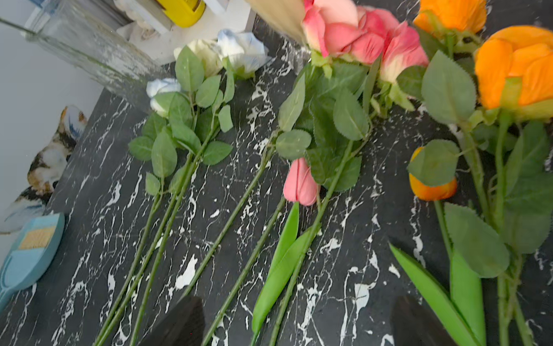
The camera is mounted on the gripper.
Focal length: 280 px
> What's the camera depth reading for pixel (373, 345), in inches?
9.2 inches.
> Pixel (528, 34) to pixel (164, 301), how far, in inches?
17.6 inches.
> How far is it from pixel (197, 15) over to pixel (134, 345), in inches?
19.9 inches.
> Find the depth of pixel (197, 15). Give it in inches.
20.9 inches.
